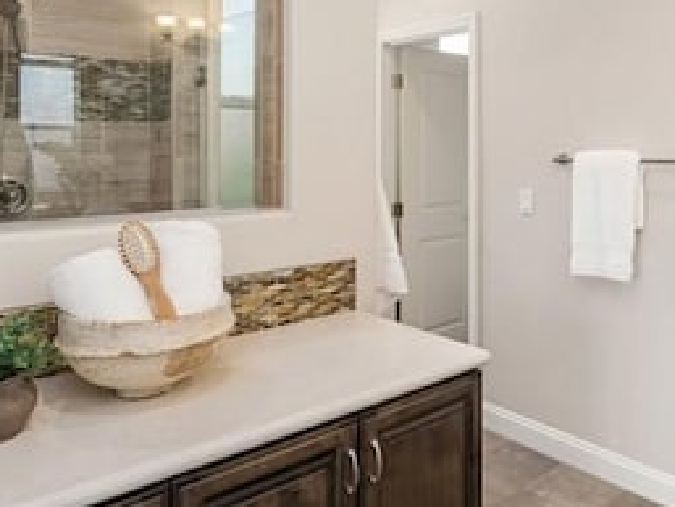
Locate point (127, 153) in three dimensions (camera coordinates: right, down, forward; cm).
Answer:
(-68, -36, 228)

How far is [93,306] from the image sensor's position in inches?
56.6

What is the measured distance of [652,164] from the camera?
2.49 metres

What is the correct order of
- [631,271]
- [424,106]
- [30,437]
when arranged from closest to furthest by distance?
[30,437]
[631,271]
[424,106]

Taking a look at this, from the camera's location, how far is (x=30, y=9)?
2264 millimetres

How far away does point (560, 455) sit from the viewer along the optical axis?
3.12m

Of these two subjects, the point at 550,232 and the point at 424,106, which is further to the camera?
the point at 424,106

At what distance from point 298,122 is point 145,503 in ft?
3.70

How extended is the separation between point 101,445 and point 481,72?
2.62 m

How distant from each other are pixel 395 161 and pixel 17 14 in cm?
240

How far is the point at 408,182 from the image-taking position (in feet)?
13.8

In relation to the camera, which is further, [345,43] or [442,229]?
[442,229]

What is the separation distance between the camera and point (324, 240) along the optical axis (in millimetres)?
2085

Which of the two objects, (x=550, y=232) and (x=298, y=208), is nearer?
(x=298, y=208)

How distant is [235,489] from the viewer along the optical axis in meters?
1.34

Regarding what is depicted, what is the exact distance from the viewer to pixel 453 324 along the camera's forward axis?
15.2ft

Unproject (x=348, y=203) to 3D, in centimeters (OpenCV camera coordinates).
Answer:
(6, -18, 211)

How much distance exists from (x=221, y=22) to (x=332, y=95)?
1.64 ft

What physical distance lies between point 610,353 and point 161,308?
6.98 ft

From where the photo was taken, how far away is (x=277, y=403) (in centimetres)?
146

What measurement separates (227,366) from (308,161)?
26.2 inches

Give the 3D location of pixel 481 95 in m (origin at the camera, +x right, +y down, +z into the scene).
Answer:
(0.80, -0.86, 3.28)

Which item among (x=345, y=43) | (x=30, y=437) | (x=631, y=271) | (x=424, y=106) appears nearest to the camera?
(x=30, y=437)
